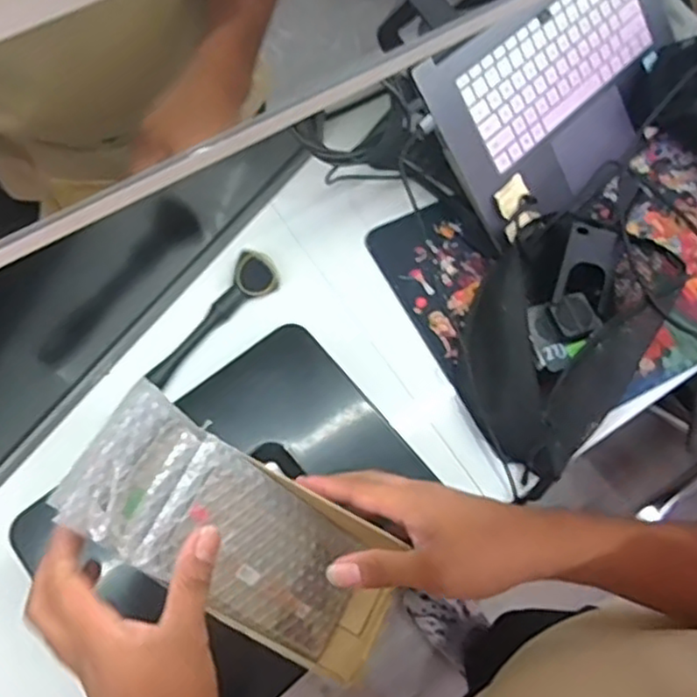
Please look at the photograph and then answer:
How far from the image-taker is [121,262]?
71.7cm

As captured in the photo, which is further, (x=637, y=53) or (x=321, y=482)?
(x=637, y=53)

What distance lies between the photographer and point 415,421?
0.700 meters

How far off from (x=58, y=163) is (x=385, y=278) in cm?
35.2

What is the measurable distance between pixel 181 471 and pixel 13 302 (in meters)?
0.358

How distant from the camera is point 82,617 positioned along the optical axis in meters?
0.396

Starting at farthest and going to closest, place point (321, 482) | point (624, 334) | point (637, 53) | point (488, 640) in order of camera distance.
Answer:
point (488, 640) > point (637, 53) > point (624, 334) > point (321, 482)

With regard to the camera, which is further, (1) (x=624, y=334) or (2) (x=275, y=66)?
(2) (x=275, y=66)

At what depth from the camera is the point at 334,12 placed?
1738 millimetres

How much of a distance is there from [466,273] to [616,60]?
0.985 feet

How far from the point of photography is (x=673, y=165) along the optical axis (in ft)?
2.694

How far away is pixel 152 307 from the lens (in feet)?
2.447

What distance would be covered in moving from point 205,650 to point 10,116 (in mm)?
456

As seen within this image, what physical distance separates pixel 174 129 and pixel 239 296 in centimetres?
22.2

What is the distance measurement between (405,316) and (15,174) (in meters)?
0.421

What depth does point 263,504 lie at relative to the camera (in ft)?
1.559

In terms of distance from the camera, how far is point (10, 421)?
710mm

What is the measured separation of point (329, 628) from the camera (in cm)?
51.3

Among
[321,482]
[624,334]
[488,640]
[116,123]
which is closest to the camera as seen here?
[321,482]

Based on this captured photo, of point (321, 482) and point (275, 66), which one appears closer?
point (321, 482)

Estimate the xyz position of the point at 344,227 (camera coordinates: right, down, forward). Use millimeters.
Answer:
(-4, -137, 774)

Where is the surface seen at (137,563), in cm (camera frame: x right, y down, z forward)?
(-13.0, 13.3, 42.3)

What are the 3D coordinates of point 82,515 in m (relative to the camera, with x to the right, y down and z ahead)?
(-0.156, 0.098, 0.402)
